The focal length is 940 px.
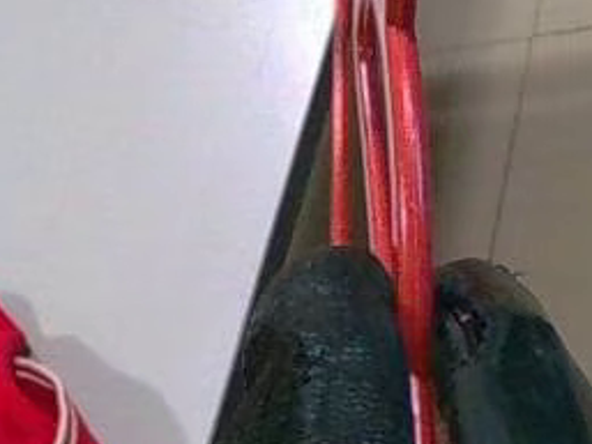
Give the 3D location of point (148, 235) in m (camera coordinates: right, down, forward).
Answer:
(-0.075, 0.008, 0.488)

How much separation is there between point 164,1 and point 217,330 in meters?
0.259

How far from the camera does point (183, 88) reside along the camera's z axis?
53.6cm

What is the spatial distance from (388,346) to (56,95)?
0.571 meters

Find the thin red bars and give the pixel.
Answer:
(385, 83)

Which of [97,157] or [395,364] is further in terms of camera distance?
[97,157]

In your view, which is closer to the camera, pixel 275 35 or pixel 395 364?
pixel 395 364

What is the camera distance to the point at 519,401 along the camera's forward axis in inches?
2.54

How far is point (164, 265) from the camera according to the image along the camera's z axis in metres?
0.469

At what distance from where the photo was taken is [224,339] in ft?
1.375

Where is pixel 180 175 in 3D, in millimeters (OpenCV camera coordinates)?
(-60, -24, 498)

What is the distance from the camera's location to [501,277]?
3.11 inches

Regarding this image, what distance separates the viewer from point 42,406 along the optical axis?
423 mm

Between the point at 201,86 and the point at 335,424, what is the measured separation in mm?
476

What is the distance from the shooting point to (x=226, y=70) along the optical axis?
522mm

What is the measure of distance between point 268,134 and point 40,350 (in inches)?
6.36

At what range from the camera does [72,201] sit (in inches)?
21.25
